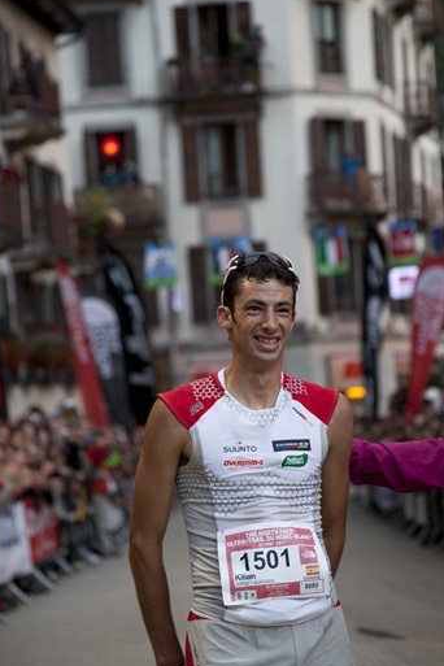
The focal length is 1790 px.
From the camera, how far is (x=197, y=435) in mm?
5195

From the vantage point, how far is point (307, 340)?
167 feet

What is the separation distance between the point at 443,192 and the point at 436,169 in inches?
383

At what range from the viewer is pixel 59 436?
24884 mm

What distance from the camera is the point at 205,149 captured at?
52.4m

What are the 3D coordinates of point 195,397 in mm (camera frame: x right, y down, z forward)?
(-78, 191, 5268)

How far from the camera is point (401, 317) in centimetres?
5704

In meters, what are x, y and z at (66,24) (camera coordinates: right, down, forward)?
(-3.77, -7.51, 43.53)

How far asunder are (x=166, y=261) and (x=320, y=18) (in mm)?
11372

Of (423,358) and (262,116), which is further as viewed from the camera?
(262,116)

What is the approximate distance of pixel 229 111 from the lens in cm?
5222

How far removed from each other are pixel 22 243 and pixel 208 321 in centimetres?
1534

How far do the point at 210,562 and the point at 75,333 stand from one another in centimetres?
2516

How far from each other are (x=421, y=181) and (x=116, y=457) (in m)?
35.2

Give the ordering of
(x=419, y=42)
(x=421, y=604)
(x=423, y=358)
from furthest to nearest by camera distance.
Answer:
(x=419, y=42), (x=423, y=358), (x=421, y=604)

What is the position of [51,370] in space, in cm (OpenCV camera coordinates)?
(-367, 81, 3862)

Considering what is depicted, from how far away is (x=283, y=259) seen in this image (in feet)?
17.7

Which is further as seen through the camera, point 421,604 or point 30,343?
point 30,343

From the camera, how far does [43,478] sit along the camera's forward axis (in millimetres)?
20510

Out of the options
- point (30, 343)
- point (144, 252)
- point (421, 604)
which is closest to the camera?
point (421, 604)

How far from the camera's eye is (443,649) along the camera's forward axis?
1281cm

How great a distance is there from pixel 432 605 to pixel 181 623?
322cm

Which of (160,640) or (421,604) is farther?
(421,604)
